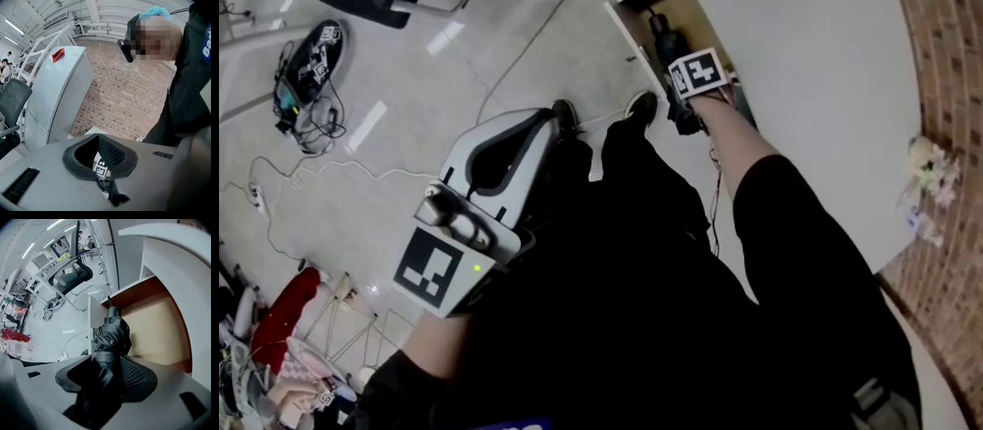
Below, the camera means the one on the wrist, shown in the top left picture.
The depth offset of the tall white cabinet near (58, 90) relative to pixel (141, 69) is -58.9 cm.
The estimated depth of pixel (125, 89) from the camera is 100.1 cm.
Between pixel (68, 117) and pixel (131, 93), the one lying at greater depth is pixel (131, 93).
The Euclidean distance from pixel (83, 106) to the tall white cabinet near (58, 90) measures 62.3 cm.
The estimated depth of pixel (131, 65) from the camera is 101.9 cm.
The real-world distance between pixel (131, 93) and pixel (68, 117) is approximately 101.8 cm.
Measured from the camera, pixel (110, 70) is 103.0 cm away.
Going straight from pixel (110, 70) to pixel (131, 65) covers 40.3 cm.
